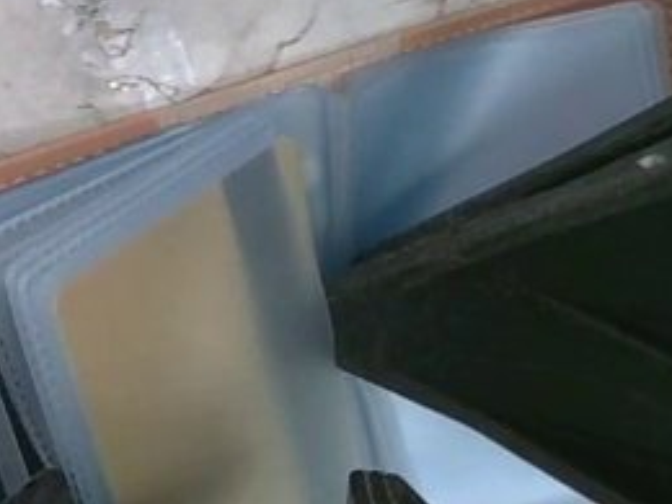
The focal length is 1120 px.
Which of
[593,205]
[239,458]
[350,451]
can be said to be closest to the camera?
[593,205]

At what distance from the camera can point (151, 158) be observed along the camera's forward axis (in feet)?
0.532

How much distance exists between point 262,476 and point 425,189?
5.5cm

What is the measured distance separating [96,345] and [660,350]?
7.5 centimetres

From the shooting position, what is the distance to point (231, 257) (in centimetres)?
16.6

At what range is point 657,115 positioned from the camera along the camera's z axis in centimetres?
16.3

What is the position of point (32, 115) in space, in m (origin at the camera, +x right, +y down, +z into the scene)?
(-0.043, -0.019, 0.157)

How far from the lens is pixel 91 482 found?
0.491 ft

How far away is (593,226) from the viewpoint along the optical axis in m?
0.151

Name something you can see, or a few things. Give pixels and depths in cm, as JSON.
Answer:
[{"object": "gold card", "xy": [189, 420], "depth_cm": 16.2}]

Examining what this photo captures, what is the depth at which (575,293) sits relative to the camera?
0.509 feet

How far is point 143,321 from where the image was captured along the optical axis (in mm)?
154

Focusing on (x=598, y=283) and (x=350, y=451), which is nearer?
(x=598, y=283)

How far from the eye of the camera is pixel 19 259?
0.143 meters

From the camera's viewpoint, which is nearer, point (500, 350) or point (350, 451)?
point (500, 350)

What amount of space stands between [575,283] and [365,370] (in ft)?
0.123

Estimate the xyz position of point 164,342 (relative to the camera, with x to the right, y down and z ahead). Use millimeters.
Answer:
(-25, 13, 157)
